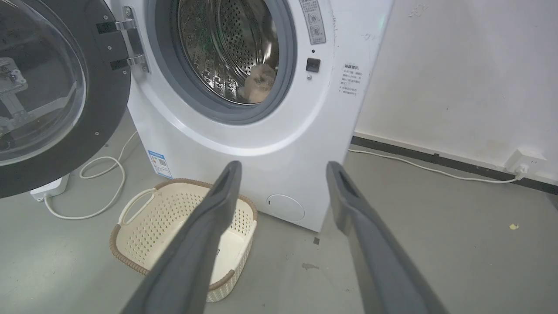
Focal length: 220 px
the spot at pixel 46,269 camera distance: 52.2 centimetres.
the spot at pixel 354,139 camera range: 97.5 centimetres.
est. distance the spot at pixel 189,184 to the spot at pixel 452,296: 74.6 centimetres.
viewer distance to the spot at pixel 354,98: 35.6 centimetres.
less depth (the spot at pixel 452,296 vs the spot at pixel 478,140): The spot at pixel 452,296.
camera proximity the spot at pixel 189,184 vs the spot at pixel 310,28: The spot at pixel 310,28.
